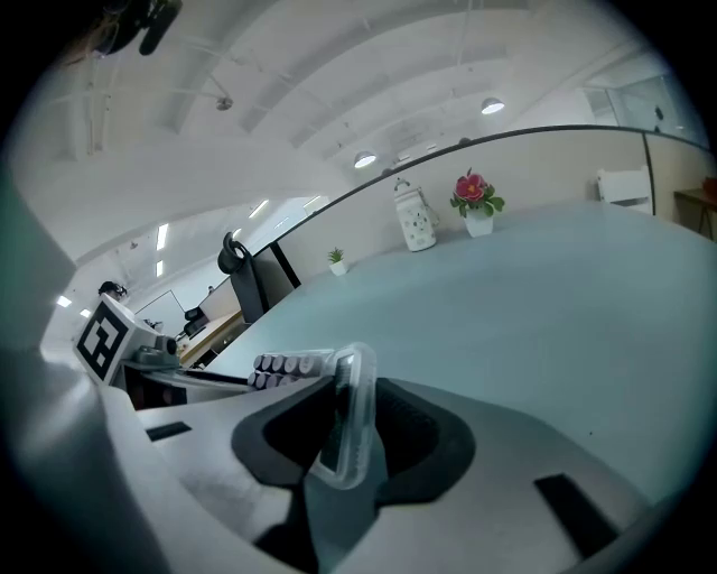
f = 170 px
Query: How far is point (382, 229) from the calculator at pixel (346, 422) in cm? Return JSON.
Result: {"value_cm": 56.7}
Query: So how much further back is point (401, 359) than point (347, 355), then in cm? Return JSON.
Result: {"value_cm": 5.4}
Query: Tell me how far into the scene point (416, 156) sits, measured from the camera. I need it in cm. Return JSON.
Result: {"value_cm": 434.9}
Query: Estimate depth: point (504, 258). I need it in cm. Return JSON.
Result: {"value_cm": 22.6}
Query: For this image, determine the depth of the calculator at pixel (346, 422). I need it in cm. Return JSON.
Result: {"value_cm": 9.3}
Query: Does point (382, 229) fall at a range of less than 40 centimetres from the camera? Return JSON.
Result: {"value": false}
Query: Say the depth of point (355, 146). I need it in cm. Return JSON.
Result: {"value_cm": 375.3}
